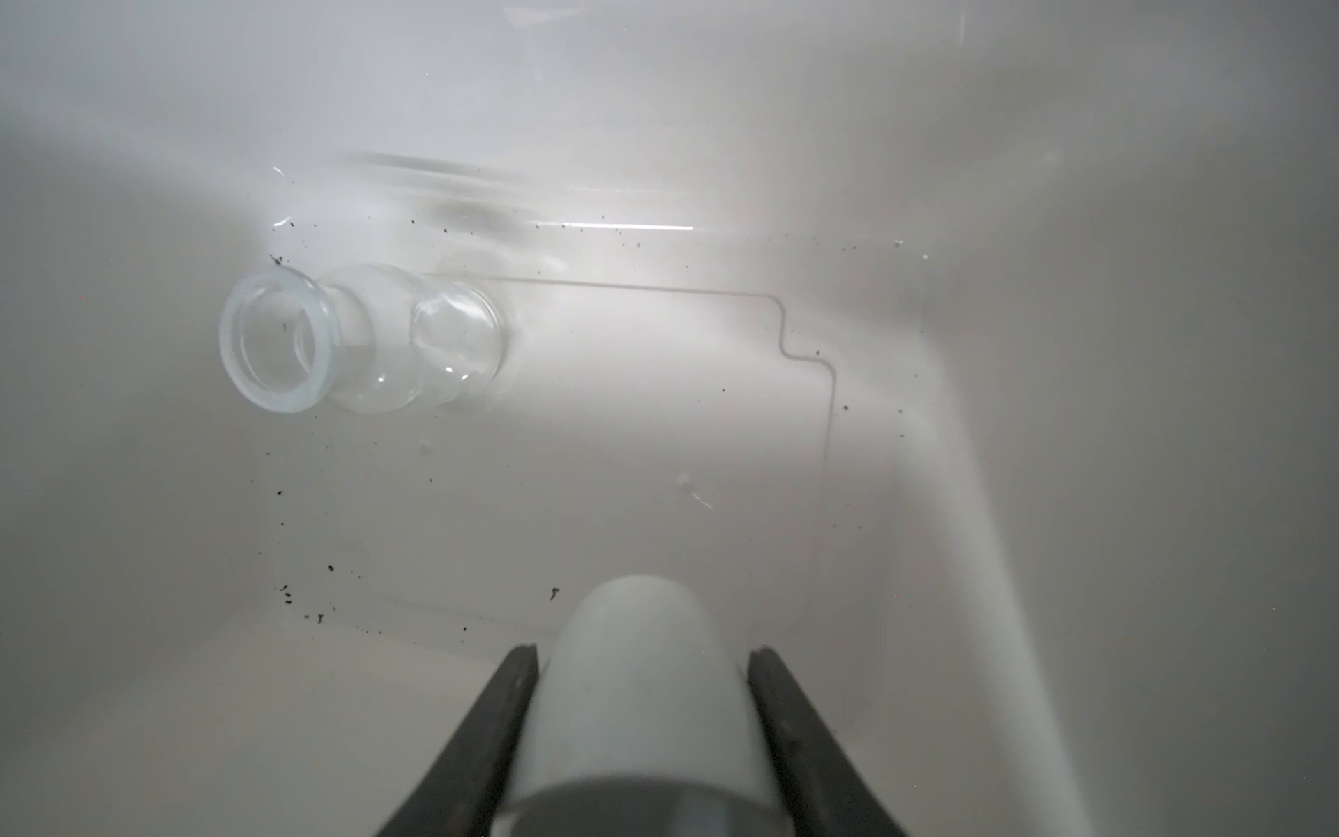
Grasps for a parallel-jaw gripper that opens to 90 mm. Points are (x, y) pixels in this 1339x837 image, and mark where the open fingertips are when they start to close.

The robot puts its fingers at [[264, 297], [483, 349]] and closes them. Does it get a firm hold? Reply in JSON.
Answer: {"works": true}

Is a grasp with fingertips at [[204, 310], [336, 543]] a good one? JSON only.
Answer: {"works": false, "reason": "misses"}

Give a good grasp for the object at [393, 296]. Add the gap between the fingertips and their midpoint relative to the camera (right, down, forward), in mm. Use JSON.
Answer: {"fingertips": [[327, 257], [409, 432]], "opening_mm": 55, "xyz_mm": [-85, -18, 144]}

